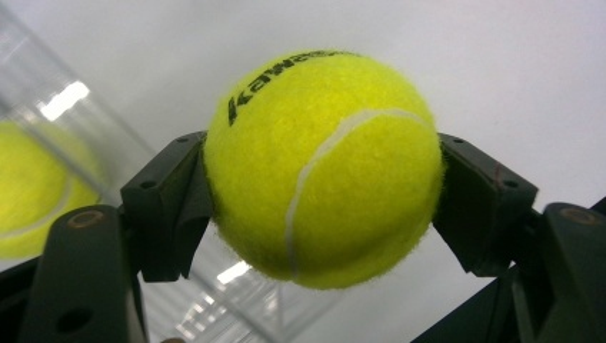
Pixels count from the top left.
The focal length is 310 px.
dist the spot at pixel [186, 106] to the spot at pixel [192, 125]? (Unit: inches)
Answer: 0.5 inches
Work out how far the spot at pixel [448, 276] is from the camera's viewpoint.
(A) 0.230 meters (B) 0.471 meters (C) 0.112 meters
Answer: A
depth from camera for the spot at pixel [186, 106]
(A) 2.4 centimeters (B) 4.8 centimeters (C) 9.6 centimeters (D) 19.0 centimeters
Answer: D
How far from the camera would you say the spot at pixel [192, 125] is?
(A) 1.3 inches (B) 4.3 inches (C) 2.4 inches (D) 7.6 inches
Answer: D
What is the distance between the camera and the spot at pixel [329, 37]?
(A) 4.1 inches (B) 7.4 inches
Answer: B
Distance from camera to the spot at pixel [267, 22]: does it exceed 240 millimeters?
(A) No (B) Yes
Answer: A
